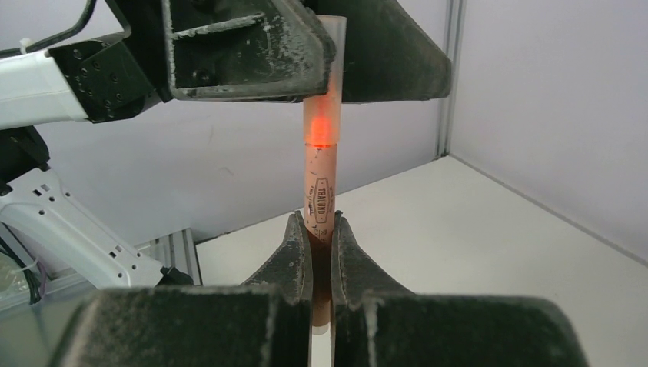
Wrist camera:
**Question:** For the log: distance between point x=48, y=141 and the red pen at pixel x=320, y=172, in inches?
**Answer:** about 26.7in

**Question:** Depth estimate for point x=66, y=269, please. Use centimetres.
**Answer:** about 68.3cm

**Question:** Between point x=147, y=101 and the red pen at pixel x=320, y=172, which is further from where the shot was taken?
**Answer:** point x=147, y=101

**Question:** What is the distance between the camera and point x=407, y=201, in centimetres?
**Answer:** about 77.6cm

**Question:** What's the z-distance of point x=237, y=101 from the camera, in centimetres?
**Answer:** about 12.4cm

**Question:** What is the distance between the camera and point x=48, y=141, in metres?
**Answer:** about 0.581m

